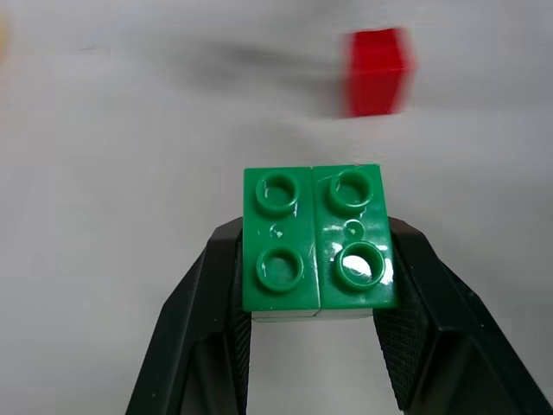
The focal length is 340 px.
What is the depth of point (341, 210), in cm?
7.5
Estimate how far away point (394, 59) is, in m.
0.173
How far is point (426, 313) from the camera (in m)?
0.060
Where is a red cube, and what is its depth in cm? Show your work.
Pixel: (381, 67)
Endpoints: (377, 30), (383, 114)
Size in pixels = sqrt((383 - 377)**2 + (114 - 30)**2) = 84 px
Physical size ~ 4.6 cm
Distance = focal length * physical size / size in pixels = 340 * 4.6 / 84 = 18.6 cm
